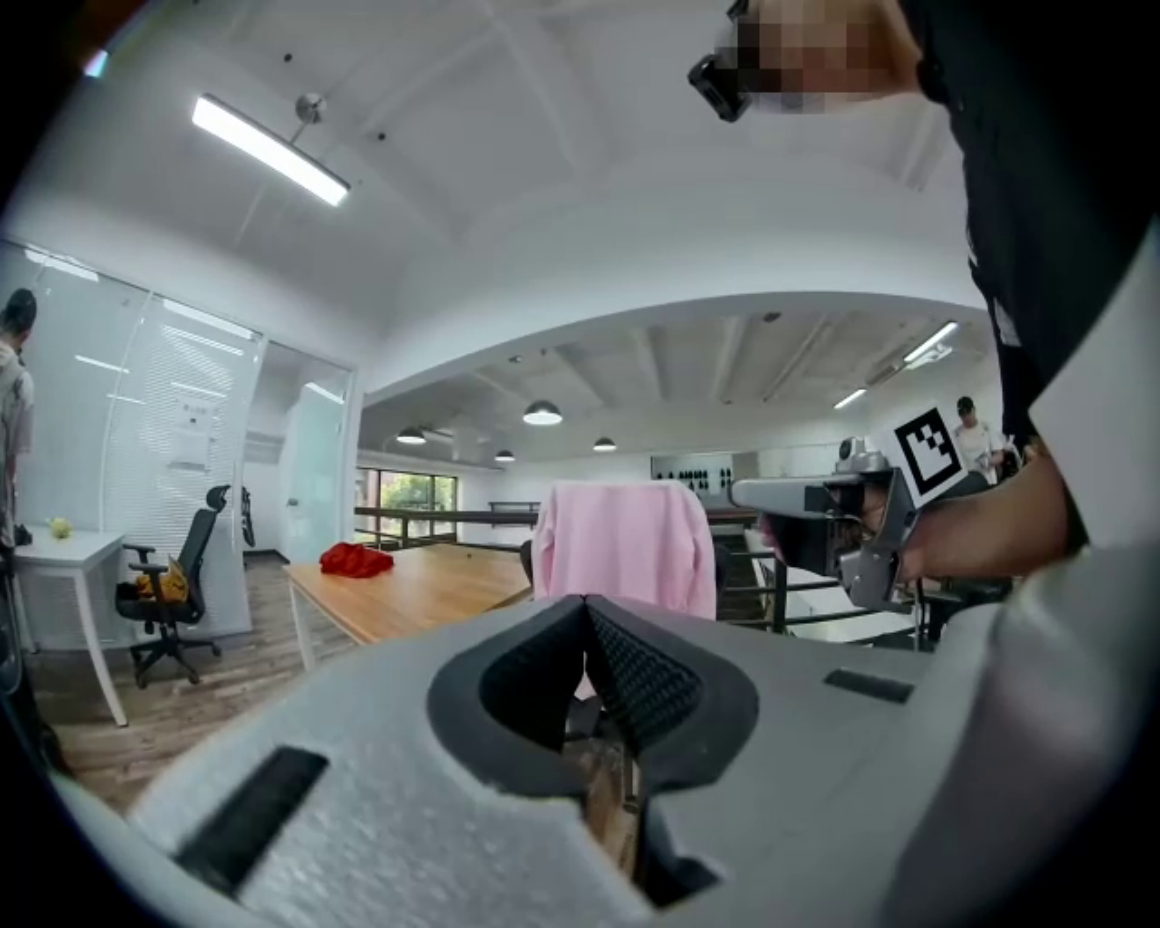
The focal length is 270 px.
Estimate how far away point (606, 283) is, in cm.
164.5
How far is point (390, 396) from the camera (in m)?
2.574
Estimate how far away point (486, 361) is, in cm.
209.2
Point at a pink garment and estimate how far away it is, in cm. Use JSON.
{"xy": [626, 542], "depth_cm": 52.0}
